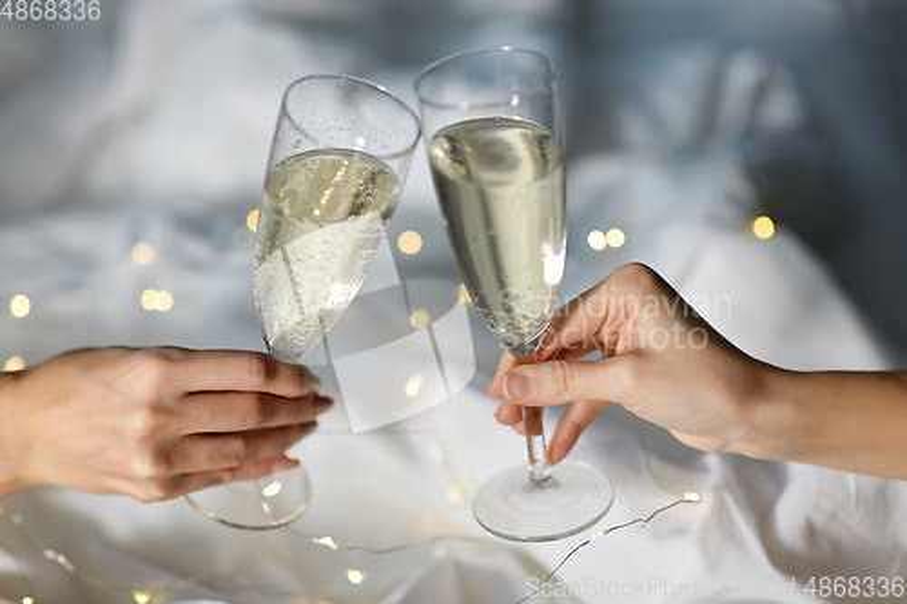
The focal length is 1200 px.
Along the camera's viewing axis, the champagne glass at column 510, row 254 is 47 cm out.
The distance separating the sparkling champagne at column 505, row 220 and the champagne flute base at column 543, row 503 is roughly 15 cm.
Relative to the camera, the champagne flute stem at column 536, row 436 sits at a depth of 54 cm.
